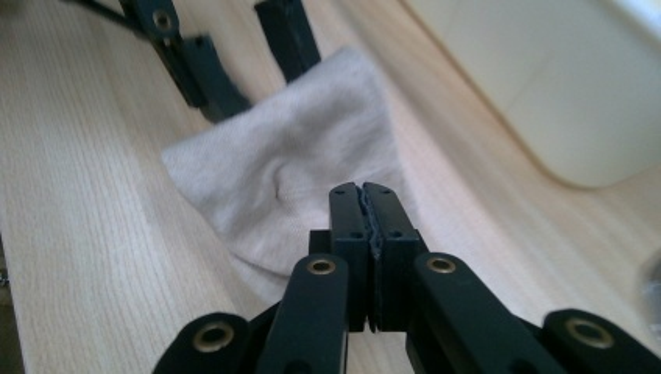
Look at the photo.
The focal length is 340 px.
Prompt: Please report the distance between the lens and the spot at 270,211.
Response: 115 mm

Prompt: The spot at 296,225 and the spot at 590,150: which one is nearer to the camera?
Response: the spot at 296,225

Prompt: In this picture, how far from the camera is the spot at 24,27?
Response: 184 mm

